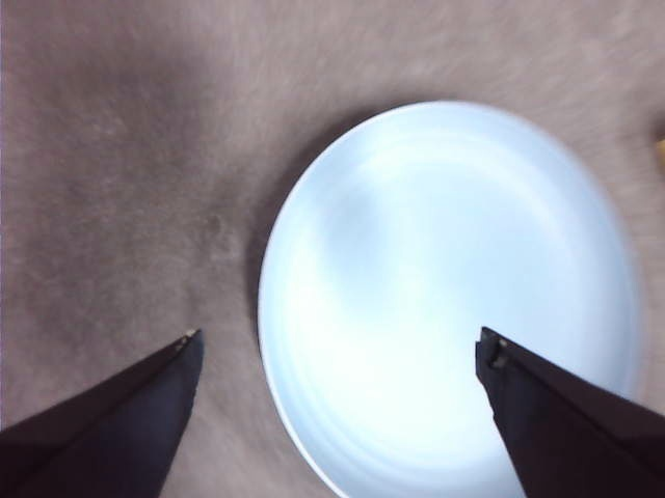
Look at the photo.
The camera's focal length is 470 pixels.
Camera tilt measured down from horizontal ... 72 degrees
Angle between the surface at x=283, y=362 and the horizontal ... 46 degrees
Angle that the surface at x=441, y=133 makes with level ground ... 41 degrees
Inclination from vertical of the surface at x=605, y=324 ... 56 degrees
